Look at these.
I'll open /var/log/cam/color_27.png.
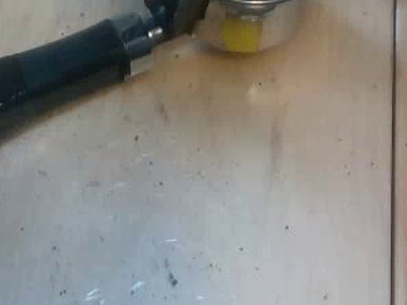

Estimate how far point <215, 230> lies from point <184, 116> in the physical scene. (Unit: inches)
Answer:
2.0in
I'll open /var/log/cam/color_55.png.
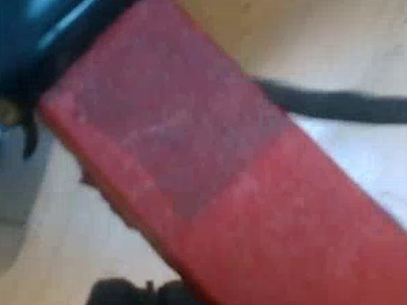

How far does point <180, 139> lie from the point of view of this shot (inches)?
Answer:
3.5in
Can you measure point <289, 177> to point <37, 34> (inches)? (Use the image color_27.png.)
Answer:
5.0in
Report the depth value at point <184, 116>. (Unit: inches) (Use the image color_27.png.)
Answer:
13.6in
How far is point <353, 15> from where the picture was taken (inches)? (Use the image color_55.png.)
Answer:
11.8in
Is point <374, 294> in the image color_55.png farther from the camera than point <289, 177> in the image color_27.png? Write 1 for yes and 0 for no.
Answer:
0
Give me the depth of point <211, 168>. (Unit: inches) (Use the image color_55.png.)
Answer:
3.5in
